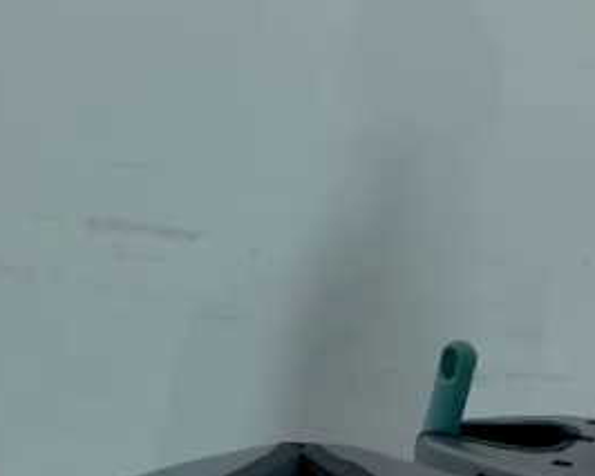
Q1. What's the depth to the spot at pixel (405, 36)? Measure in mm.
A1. about 391 millimeters

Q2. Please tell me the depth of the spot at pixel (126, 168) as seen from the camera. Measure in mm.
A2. about 368 millimeters

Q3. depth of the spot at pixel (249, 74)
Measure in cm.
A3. about 37.6 centimeters

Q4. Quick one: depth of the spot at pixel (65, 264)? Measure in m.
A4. about 0.367 meters

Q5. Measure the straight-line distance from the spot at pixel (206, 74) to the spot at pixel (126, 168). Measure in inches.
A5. about 5.6 inches

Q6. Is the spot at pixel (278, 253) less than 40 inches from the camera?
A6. yes

